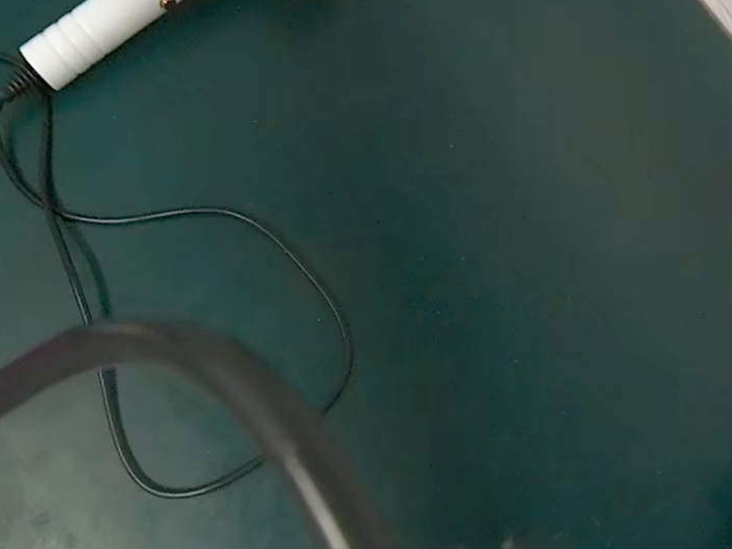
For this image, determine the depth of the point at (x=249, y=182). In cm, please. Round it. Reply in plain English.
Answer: From the lens, the point at (x=249, y=182) is about 51 cm away.
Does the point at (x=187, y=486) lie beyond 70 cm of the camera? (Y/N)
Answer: N.
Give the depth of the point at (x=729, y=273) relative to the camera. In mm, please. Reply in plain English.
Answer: The camera is separated from the point at (x=729, y=273) by 485 mm.
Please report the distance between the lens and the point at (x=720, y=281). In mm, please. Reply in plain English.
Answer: The range from the camera to the point at (x=720, y=281) is 483 mm.
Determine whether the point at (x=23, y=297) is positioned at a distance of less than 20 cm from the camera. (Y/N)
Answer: N.
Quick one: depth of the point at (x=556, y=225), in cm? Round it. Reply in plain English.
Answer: The point at (x=556, y=225) sits 50 cm from the camera.
